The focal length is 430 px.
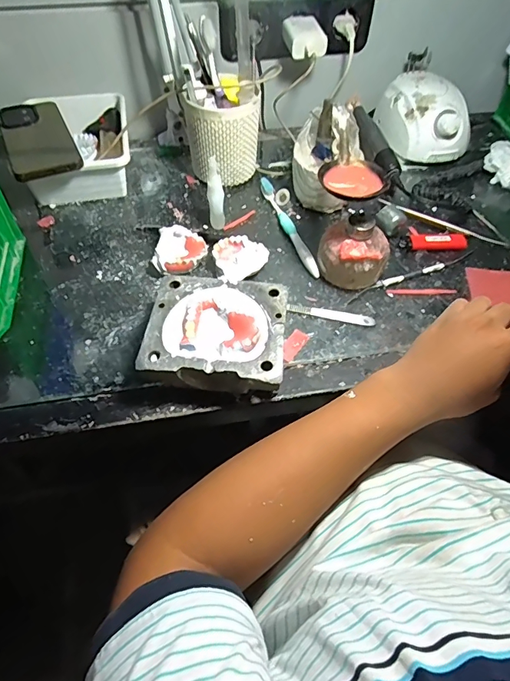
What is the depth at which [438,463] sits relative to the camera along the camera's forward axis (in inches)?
15.17

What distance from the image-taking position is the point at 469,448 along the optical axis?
600 millimetres

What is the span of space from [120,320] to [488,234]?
45.4 cm

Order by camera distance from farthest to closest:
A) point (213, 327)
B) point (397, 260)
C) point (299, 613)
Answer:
point (397, 260) > point (213, 327) > point (299, 613)

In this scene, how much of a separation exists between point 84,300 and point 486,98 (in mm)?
751

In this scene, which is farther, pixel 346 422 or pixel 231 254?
pixel 231 254

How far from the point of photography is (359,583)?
0.892 feet

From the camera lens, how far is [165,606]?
260 millimetres

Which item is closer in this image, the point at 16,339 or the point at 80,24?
the point at 16,339

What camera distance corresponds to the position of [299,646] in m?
0.247

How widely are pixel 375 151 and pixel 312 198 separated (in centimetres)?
12.1

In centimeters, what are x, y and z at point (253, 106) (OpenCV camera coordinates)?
(-0.1, -27.9, 51.7)

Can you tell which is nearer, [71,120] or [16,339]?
[16,339]

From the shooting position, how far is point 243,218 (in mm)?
552

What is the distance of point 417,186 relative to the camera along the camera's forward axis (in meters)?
0.587

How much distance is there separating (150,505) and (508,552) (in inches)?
16.07

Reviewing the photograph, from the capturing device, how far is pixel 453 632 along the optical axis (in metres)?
0.209

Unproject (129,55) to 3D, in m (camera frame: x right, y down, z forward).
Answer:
(-0.173, -0.391, 0.595)

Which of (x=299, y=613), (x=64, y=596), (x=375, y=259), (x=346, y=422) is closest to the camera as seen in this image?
(x=299, y=613)

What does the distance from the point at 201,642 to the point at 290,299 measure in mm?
327

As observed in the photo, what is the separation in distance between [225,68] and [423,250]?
394 millimetres

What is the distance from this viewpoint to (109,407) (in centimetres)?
39.8

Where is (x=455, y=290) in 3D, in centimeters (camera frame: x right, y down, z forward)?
(22.5, -5.6, 48.6)
